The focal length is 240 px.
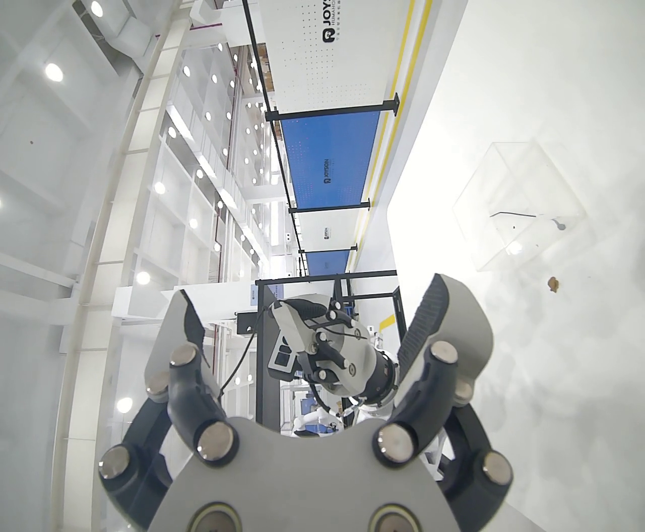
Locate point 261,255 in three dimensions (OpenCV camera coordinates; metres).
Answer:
(-1.191, -0.114, 5.149)

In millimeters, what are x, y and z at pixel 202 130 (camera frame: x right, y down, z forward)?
(-2002, -2259, 4109)

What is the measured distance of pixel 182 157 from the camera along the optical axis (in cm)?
408.3

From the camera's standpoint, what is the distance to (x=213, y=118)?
4586 millimetres

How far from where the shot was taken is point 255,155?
552.1 cm

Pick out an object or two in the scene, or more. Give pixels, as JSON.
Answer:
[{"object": "small clear plastic box", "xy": [518, 211]}]

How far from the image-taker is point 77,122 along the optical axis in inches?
105.54

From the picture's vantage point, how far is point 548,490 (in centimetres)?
21.4

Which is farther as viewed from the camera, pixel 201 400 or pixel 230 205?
pixel 230 205

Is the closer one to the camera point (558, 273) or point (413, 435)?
point (413, 435)

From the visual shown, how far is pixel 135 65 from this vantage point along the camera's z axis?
11.617 feet

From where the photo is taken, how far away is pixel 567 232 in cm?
19.9

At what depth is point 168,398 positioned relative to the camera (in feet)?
0.23

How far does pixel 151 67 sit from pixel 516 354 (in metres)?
5.40

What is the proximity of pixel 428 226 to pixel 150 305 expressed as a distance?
3020 millimetres

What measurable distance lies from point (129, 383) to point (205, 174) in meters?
3.54

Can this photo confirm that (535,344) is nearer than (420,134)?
Yes

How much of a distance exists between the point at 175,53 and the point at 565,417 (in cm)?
560.4
